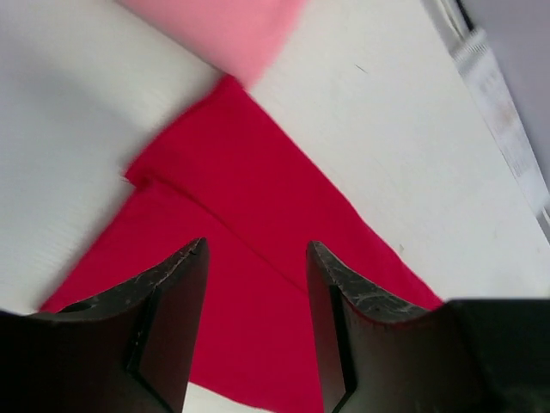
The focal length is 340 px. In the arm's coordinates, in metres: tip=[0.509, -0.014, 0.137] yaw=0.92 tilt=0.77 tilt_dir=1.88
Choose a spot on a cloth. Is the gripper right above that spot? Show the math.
Cloth: pixel (222, 176)
Spot straight below the gripper: (187, 195)
Error right in the image ≈ 0.027 m
Error up in the image ≈ 0.011 m
Image right, in the arm's axes = (cos(yaw), sin(yaw)) = (cos(0.92), sin(0.92)) = (0.606, 0.796)
Image up, in the arm's axes = (-sin(yaw), cos(yaw)) = (-0.796, 0.606)
Move = error right × image right + error up × image up = 0.027 × (0.606, 0.796) + 0.011 × (-0.796, 0.606) = (0.008, 0.028) m
Target = tip + move = (0.509, -0.014) + (0.008, 0.028) = (0.517, 0.014) m
Distance to move = √(0.008² + 0.028²) = 0.029 m
Lined up (within 0.02 m)? 0.029 ≥ 0.02, so no
